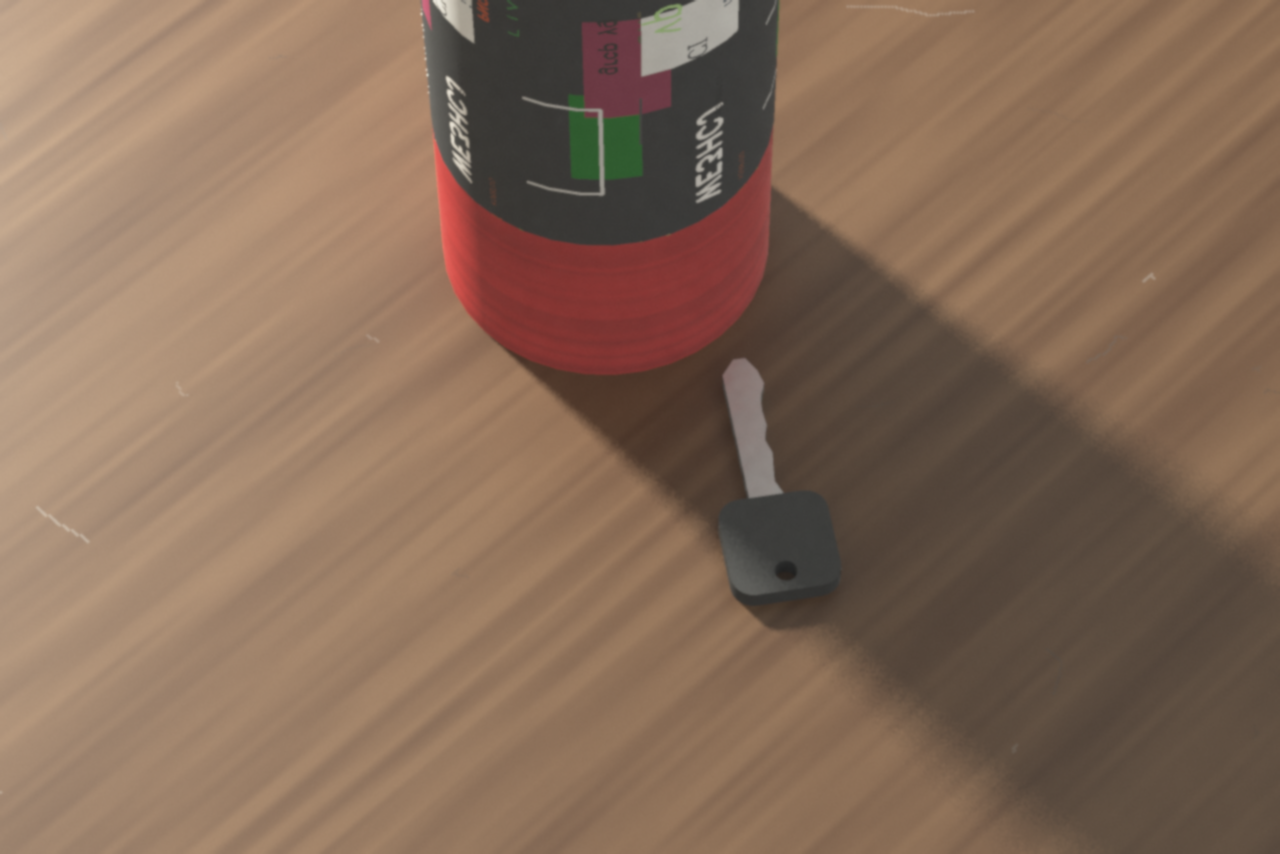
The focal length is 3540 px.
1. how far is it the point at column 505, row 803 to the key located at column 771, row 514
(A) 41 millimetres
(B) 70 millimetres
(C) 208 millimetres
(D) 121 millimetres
B
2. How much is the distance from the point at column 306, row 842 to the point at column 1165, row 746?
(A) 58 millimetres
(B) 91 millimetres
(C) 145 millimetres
C
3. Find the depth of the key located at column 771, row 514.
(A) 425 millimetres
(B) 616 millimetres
B
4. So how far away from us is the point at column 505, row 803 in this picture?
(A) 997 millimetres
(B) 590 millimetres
B
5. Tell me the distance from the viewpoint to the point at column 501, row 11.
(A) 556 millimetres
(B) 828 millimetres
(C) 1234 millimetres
A
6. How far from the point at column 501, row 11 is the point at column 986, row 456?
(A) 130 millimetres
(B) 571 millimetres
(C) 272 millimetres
A
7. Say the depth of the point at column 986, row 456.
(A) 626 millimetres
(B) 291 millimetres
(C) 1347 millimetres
A
